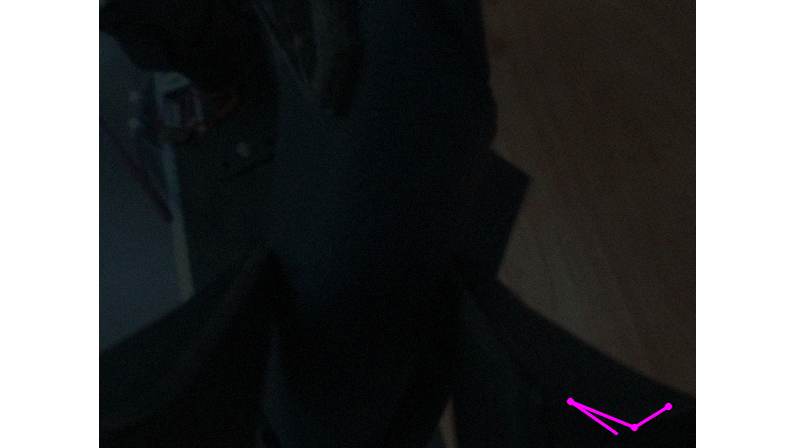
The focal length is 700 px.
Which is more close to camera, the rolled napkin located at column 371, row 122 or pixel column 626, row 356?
rolled napkin located at column 371, row 122
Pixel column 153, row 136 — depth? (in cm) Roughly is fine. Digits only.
58
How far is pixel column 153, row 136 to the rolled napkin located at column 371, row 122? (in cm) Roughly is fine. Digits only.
53
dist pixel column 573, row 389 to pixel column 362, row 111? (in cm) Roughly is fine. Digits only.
5
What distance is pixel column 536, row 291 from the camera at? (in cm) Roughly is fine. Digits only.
42
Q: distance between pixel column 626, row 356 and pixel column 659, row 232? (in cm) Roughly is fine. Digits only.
7
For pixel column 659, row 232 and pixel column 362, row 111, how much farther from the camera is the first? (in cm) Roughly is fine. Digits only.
30
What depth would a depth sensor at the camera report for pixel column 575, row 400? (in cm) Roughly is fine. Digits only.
7
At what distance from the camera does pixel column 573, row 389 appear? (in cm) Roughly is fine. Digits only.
8
